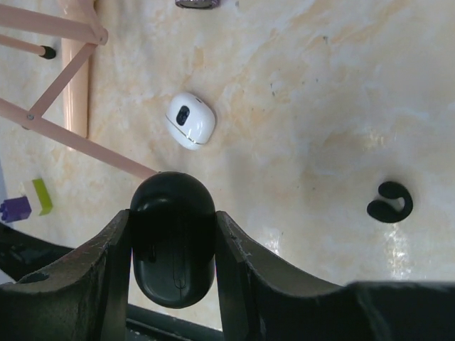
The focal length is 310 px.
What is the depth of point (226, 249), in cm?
10.0
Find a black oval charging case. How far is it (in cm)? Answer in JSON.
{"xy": [172, 209], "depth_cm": 12.9}
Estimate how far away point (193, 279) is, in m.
0.135
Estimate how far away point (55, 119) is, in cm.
52.0
